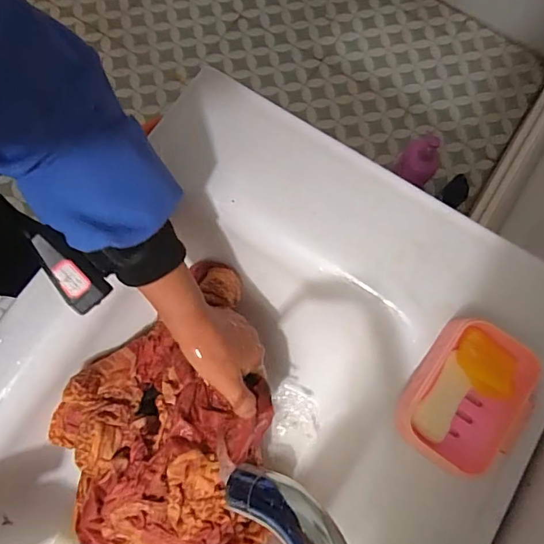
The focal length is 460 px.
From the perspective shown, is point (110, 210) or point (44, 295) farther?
point (44, 295)

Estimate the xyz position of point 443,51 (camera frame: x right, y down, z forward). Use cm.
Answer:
(52.6, -67.8, 135.1)

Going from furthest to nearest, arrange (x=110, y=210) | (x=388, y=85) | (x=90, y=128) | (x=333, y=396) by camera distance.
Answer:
(x=388, y=85) → (x=333, y=396) → (x=110, y=210) → (x=90, y=128)

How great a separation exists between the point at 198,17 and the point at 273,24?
0.22 m

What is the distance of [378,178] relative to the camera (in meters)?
0.45

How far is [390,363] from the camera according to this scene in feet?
1.48

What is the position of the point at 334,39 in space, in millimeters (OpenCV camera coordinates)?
(189, -707, 1335)

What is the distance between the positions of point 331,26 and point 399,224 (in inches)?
44.84

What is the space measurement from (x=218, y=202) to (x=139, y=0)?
1.14 m

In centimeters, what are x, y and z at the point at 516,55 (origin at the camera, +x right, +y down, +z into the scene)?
(75.2, -66.8, 135.6)

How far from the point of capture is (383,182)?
0.45 meters

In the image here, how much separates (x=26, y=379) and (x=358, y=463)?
1.063 feet

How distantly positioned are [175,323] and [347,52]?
1.21m

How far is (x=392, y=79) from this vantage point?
130.6 cm

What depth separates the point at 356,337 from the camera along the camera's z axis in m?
0.48

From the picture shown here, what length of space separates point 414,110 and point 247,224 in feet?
3.41

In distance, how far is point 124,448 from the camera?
45.4cm

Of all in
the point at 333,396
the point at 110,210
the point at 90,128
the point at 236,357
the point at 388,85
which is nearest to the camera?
the point at 90,128

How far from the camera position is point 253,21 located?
1.31 meters

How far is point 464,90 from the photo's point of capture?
4.359ft

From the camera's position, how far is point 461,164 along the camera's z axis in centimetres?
128.6

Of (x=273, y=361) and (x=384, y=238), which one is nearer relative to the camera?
(x=384, y=238)
